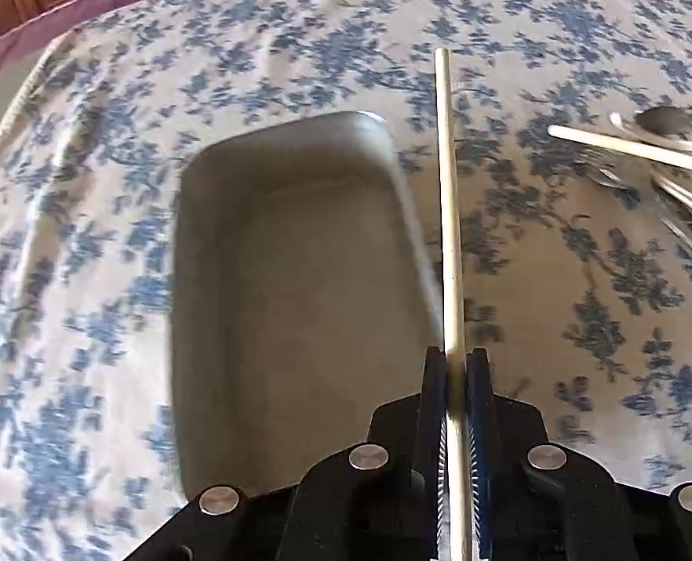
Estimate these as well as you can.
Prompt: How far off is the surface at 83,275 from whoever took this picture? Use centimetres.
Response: About 31.1 centimetres.

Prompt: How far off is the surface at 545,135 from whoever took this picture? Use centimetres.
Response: About 30.0 centimetres.

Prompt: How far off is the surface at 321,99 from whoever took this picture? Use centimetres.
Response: About 35.6 centimetres.

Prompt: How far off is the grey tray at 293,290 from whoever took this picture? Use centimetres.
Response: About 27.2 centimetres.

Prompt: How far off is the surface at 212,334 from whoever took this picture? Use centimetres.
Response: About 25.4 centimetres.

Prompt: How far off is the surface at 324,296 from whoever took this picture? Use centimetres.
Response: About 26.6 centimetres.

